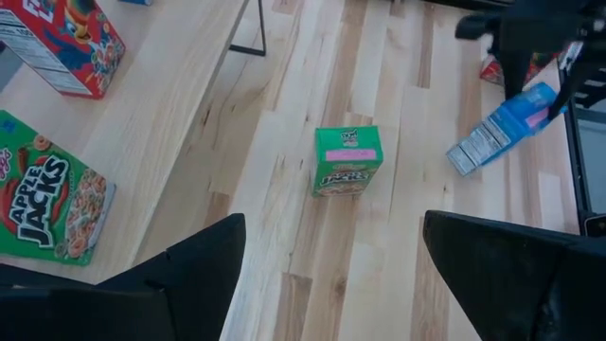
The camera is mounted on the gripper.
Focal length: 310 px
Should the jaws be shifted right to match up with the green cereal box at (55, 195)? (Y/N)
N
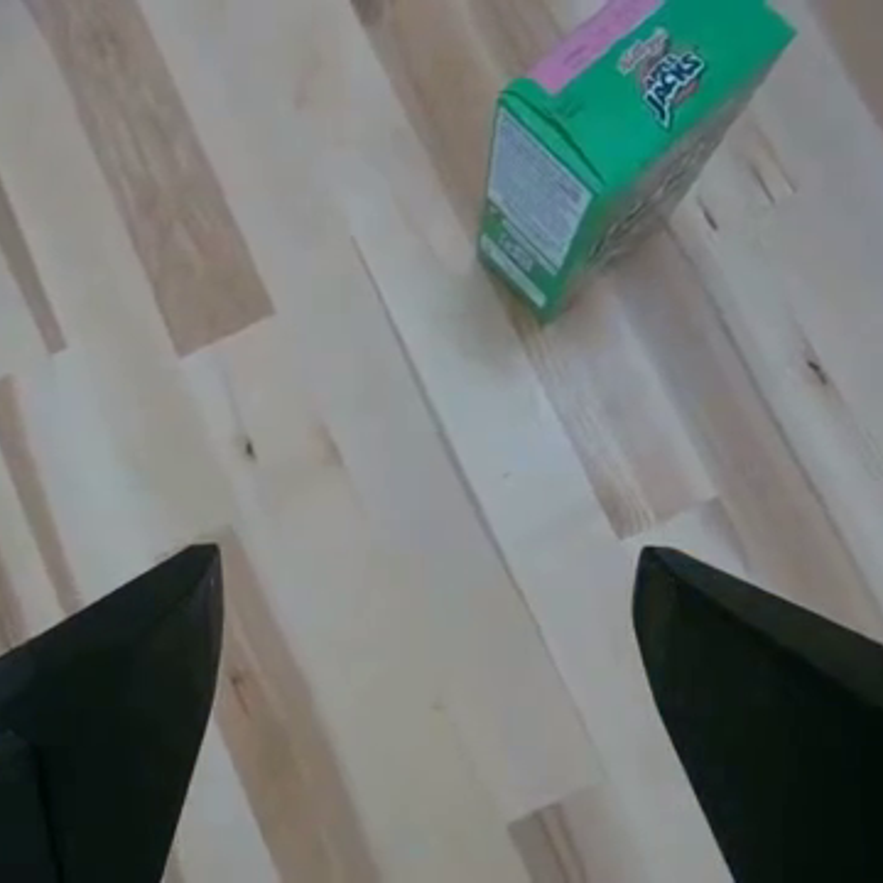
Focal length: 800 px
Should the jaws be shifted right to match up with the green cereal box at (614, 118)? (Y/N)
Y
